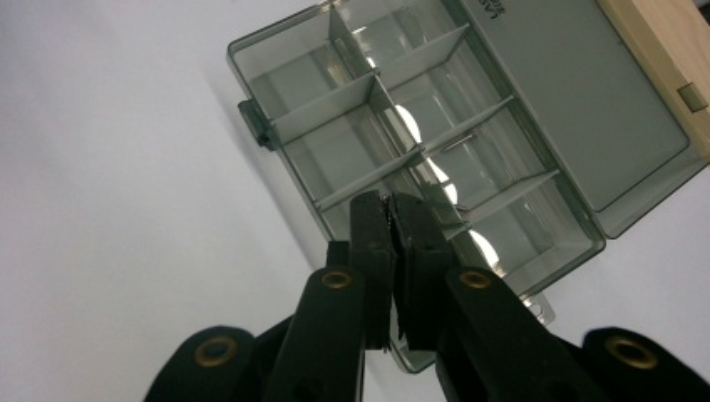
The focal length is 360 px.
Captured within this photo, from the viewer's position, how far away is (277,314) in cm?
21.6

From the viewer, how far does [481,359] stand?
0.055 m

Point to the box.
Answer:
(335, 143)

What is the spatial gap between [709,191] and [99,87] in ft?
1.342

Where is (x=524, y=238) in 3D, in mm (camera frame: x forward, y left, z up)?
(235, -111, -24)

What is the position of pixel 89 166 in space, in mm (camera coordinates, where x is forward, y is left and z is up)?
(216, 158, 21)

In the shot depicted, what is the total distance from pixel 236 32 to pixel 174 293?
0.552 feet

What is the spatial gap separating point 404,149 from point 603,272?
156mm

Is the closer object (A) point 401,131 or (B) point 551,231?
(A) point 401,131

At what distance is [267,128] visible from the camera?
0.630 feet

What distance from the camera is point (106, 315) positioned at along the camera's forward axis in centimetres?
20.6

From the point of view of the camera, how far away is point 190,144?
0.732 ft

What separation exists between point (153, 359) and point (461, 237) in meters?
0.187

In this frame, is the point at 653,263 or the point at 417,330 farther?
the point at 653,263

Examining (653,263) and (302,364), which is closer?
(302,364)

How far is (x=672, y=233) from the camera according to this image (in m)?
0.245

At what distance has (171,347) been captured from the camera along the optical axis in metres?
0.208

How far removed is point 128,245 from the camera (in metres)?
0.212
